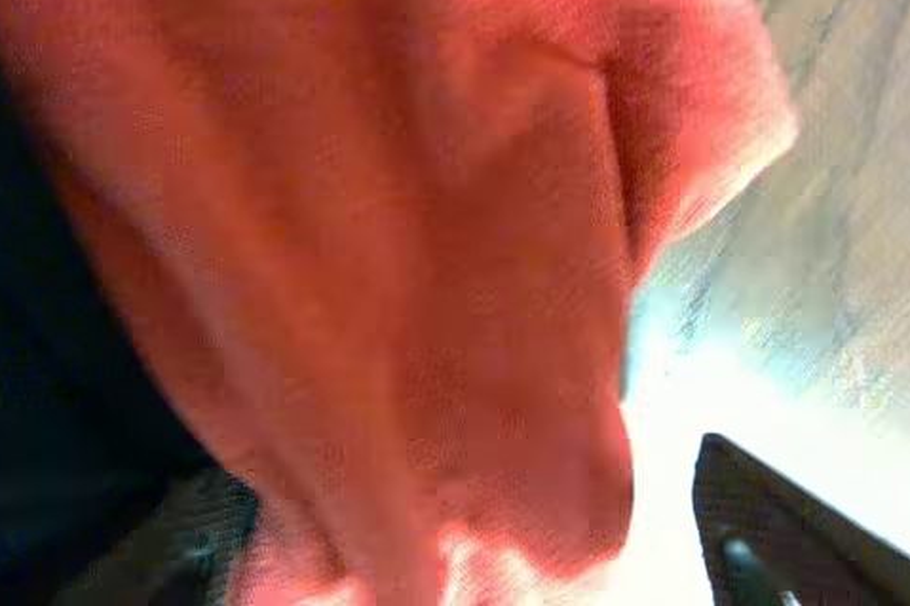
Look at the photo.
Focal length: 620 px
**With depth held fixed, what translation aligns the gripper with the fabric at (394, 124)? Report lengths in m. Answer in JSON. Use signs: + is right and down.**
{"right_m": -0.010, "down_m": -0.052}

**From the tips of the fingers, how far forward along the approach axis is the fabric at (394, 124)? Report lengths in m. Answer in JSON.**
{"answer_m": 0.018}

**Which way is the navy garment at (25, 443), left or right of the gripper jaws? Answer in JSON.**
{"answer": "left"}

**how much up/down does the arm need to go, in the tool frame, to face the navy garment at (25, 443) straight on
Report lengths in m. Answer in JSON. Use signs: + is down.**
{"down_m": -0.006}

